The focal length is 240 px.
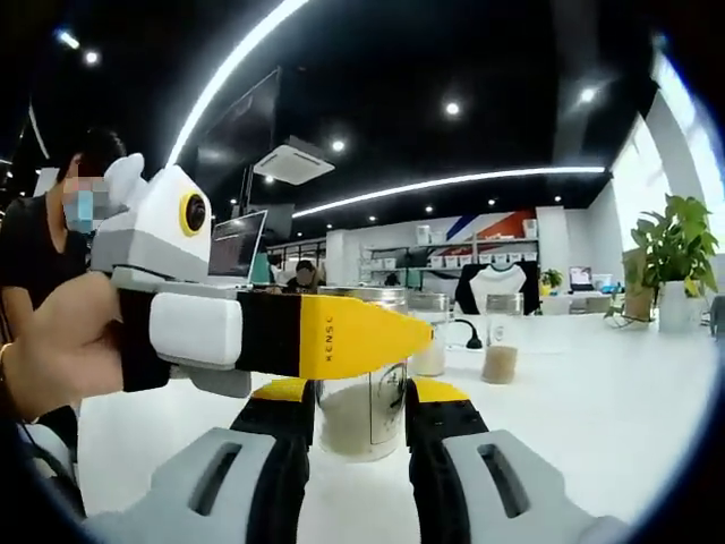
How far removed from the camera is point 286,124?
102.24 inches

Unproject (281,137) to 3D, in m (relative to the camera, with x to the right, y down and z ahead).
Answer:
(-1.094, -1.869, 2.831)

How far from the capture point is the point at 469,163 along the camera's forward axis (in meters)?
3.458

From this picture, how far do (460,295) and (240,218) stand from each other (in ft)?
3.565

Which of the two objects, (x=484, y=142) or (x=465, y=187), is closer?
(x=484, y=142)

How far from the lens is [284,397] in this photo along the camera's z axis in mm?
86

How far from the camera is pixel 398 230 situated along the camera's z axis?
5711 millimetres

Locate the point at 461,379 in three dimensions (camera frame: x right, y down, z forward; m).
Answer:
(0.145, 0.153, 0.297)

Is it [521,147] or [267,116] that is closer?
[267,116]

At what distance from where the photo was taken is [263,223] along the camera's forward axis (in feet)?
2.271

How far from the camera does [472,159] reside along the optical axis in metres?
3.305

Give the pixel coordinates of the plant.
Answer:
(675, 256)

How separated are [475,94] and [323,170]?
231.9 centimetres

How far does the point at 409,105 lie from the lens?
2.316 metres

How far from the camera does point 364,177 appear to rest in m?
4.175

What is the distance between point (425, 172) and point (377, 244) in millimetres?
2264

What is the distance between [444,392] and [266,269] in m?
1.882

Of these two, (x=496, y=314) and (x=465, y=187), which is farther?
(x=465, y=187)
